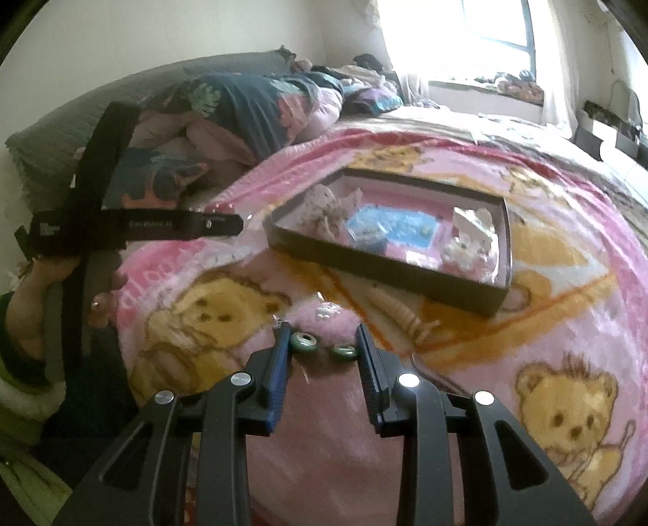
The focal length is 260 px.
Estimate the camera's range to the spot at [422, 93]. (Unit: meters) 2.118 meters.
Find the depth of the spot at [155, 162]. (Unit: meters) 0.507 meters.
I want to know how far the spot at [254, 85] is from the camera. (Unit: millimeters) 544 millimeters.
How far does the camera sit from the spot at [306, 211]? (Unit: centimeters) 35.9 centimeters.
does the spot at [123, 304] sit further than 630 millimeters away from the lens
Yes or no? No.
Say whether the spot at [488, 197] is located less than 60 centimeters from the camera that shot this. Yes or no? Yes.
